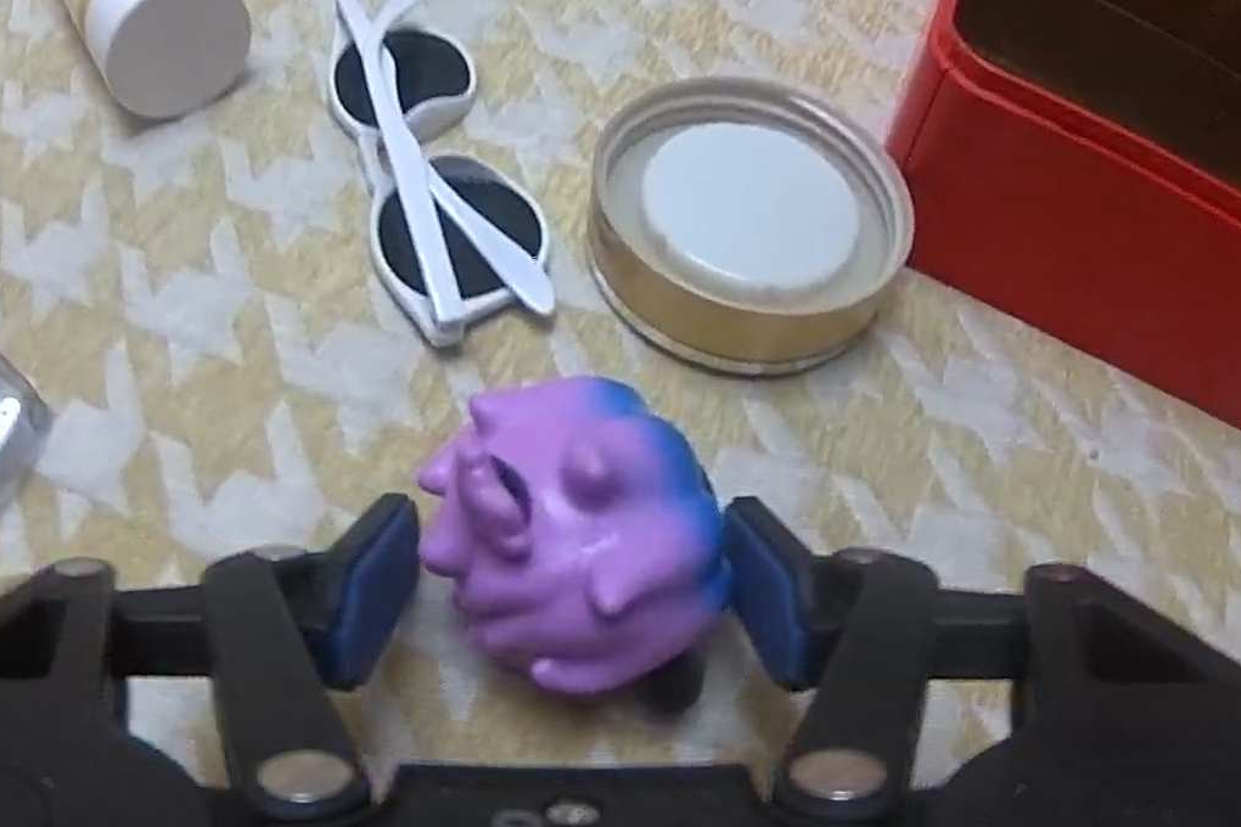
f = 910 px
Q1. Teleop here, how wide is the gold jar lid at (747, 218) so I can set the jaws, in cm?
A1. 7.5 cm

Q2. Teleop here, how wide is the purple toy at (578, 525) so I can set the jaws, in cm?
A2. 4.0 cm

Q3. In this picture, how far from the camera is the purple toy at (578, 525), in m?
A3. 0.121 m

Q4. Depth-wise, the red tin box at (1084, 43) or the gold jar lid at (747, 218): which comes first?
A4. the gold jar lid

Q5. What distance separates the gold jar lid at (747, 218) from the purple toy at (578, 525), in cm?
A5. 10.8 cm

